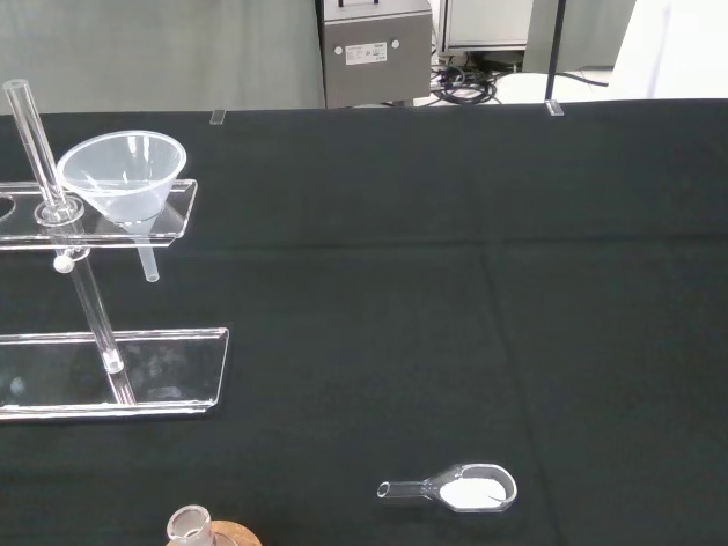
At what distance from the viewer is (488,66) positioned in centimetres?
242.3

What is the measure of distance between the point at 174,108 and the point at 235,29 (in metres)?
0.206

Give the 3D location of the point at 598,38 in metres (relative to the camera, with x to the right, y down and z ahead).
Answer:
(0.553, -0.553, 1.677)

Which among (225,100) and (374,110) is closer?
(374,110)

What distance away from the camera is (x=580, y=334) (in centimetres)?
69.8

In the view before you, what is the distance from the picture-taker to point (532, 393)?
0.640 metres

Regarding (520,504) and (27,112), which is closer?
(27,112)

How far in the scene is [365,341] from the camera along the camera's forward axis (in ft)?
2.263

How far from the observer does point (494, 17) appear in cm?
232.6

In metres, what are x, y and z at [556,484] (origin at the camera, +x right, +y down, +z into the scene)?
(0.154, 0.170, 0.569)

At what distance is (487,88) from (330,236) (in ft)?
5.446

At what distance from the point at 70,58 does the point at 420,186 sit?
2.758ft

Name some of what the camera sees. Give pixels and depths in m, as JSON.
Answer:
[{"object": "funnel", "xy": [124, 174], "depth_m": 0.549}, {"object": "upright rod", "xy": [39, 152], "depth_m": 0.494}]

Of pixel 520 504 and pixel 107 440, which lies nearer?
pixel 520 504

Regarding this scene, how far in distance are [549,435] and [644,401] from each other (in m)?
0.099

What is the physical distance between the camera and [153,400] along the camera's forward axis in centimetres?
63.2

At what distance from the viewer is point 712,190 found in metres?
0.895

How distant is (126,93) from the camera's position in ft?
4.659
